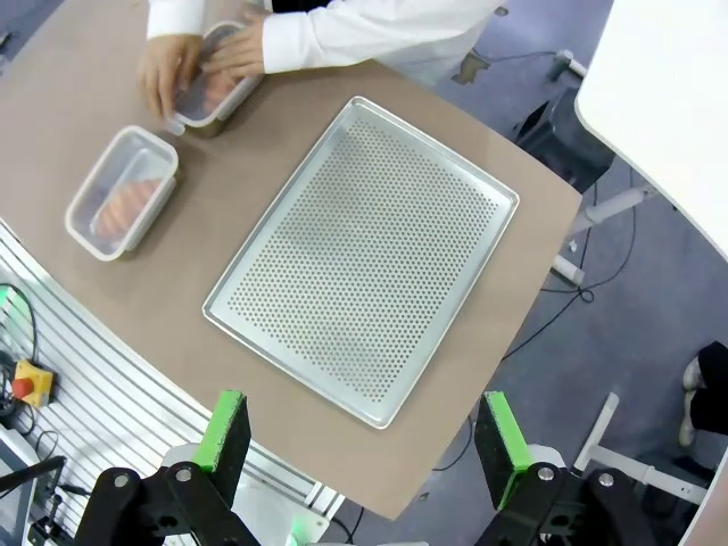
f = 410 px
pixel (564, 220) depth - 0.617 m
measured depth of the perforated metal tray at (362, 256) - 0.585 m
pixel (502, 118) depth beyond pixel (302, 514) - 0.964 m
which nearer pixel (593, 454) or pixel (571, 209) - pixel (571, 209)
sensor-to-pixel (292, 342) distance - 0.565 m
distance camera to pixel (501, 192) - 0.609 m
